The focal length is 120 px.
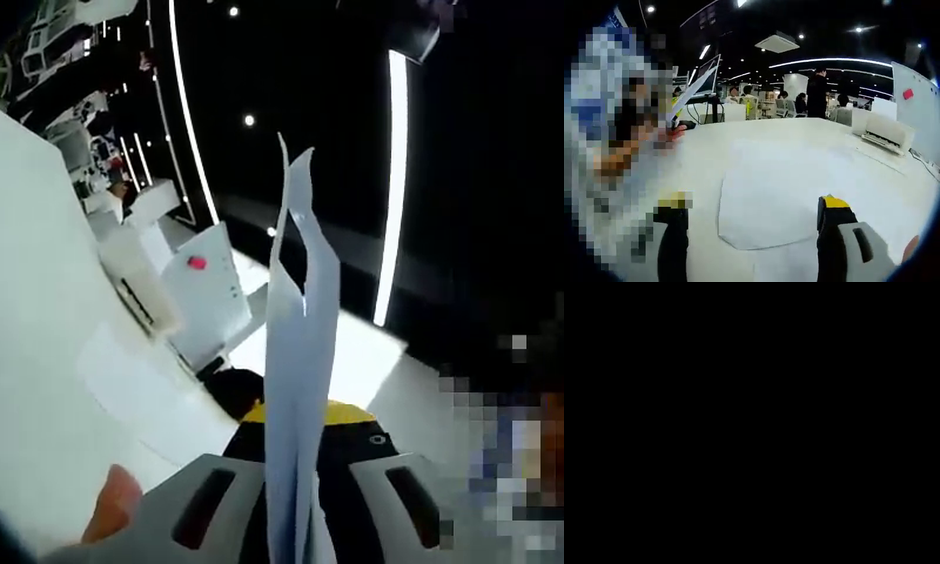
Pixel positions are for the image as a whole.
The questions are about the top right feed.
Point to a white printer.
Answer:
(884, 132)

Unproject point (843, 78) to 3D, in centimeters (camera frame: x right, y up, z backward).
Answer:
(410.4, 293.0, -388.0)

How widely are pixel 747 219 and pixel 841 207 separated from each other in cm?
9.2

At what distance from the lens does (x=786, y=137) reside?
38.8 cm

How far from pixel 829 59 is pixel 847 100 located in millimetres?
2308

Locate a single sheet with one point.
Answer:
(880,157)

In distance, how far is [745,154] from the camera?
265 mm

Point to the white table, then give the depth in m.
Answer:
(799, 147), 0.313 m

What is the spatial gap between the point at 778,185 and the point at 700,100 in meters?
0.669

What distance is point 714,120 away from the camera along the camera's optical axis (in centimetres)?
84.2

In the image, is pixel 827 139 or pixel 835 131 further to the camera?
pixel 835 131

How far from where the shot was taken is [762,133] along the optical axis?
0.423m

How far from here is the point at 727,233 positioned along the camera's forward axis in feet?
0.313

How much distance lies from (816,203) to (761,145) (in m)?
0.211

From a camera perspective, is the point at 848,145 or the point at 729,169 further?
the point at 848,145

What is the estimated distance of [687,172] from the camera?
7.34 inches

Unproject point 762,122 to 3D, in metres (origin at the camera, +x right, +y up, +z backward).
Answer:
(0.052, 0.105, -0.617)

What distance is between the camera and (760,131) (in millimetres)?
448

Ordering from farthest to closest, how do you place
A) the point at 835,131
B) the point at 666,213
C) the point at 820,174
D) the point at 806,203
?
the point at 835,131 > the point at 820,174 > the point at 806,203 > the point at 666,213

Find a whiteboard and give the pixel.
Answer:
(916, 111)

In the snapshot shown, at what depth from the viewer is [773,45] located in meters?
2.548
